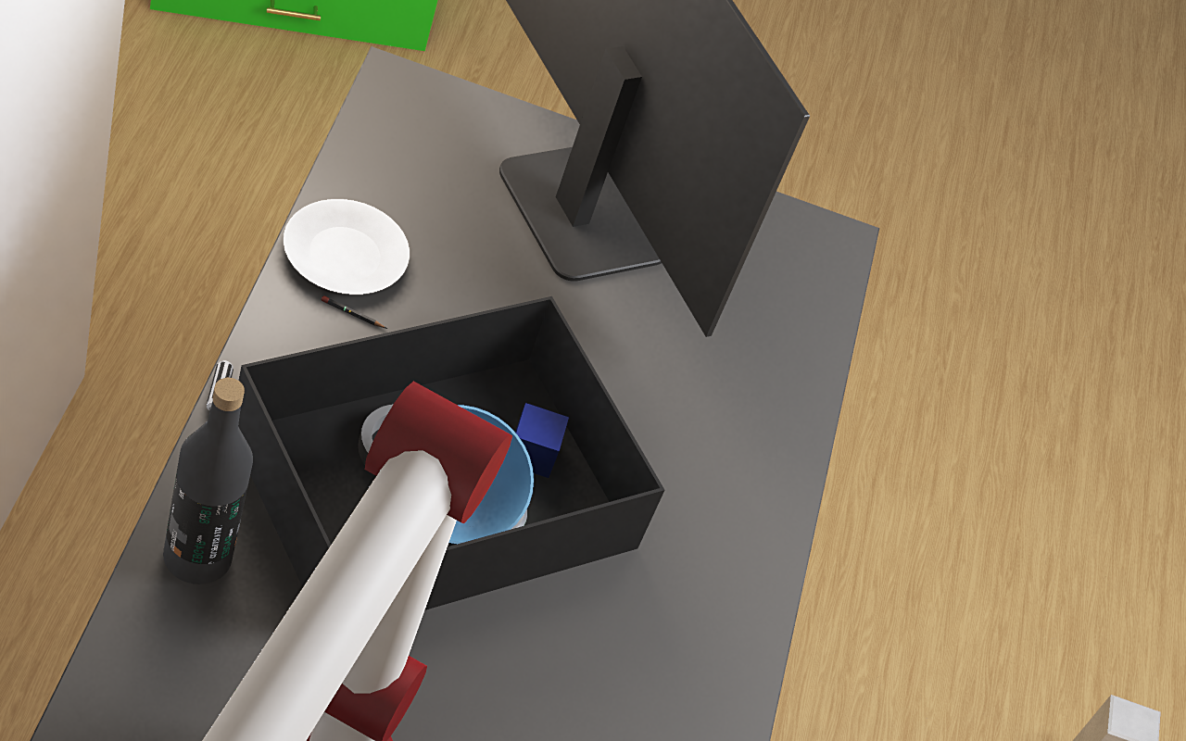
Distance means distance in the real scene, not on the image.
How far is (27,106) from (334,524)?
0.72 meters

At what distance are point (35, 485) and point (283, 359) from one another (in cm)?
123.0

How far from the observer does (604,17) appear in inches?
106.66

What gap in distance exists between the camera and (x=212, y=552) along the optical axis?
91.56 inches

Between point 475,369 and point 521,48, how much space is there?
1955 millimetres

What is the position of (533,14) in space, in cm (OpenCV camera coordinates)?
(-8.0, -47.7, 288.1)

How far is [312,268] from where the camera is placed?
2687 mm

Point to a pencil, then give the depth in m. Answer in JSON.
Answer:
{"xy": [351, 311], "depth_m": 2.661}

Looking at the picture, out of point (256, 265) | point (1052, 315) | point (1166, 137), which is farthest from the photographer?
point (1166, 137)

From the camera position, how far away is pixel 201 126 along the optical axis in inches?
162.17

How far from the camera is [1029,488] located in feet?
13.31

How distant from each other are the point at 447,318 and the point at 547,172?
0.30 metres

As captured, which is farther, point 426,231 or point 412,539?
point 426,231

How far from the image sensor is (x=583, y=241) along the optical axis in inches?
111.41

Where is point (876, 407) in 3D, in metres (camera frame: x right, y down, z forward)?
(0.540, 0.070, 4.092)

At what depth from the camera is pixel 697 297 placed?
8.665 ft

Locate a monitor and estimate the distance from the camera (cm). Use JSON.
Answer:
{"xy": [659, 140], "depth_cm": 264.8}

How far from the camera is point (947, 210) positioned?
14.740 ft

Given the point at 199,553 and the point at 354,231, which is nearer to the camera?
the point at 199,553
